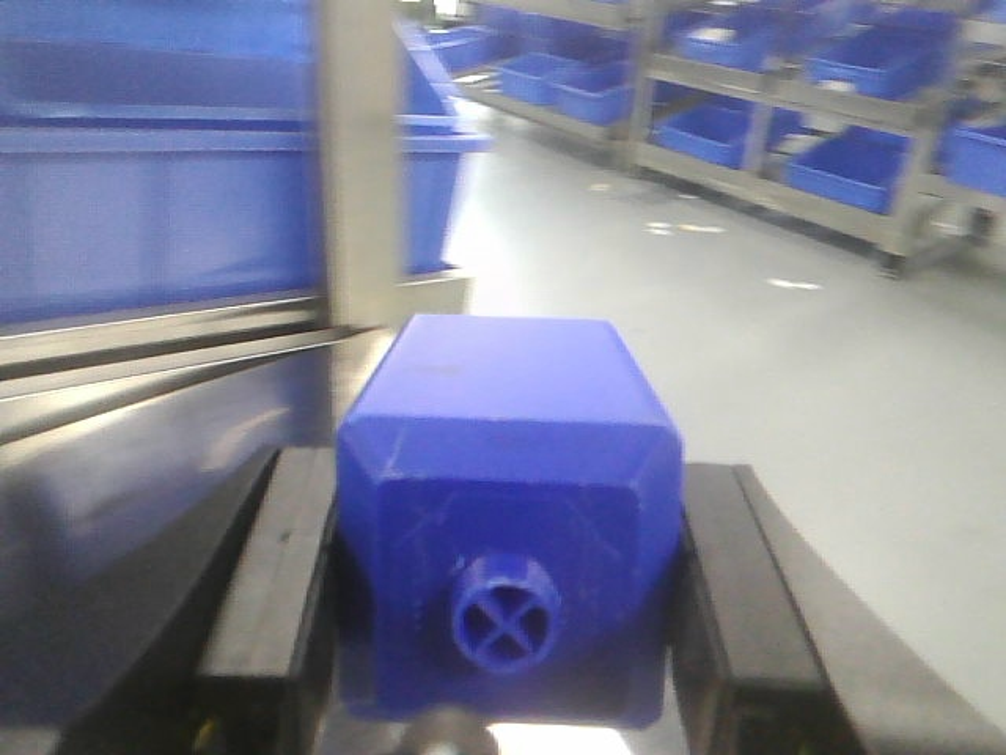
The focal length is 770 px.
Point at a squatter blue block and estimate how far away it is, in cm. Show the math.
Position in the image: (511, 447)
Edges: (340, 513), (678, 525)
Size in pixels = sqrt((678 - 340)**2 + (525 - 513)**2) = 338 px
Real size ~ 4.1 cm
Distance = focal length * real size / size in pixels = 770 * 4.1 / 338 = 9.3 cm
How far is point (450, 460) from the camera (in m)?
0.090
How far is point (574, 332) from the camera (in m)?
0.136
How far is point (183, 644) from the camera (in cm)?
7.5
